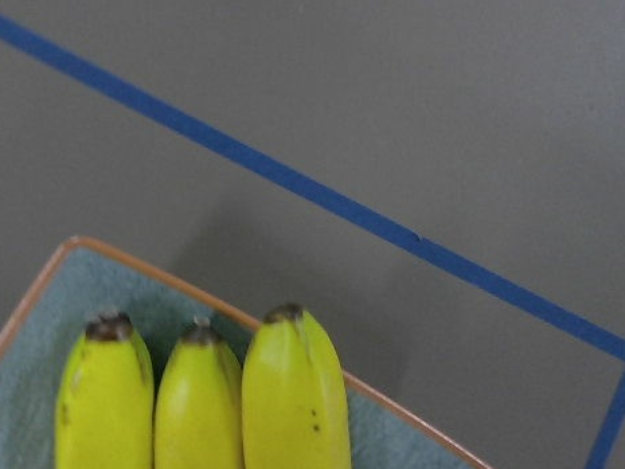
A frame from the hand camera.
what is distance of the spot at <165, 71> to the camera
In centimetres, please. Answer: 28.6 cm
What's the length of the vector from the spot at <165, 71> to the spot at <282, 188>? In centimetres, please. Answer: 7.8 cm
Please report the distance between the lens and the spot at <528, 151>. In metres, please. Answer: 0.320 m
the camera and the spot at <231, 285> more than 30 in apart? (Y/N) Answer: N
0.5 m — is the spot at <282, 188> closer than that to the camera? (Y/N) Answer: Y
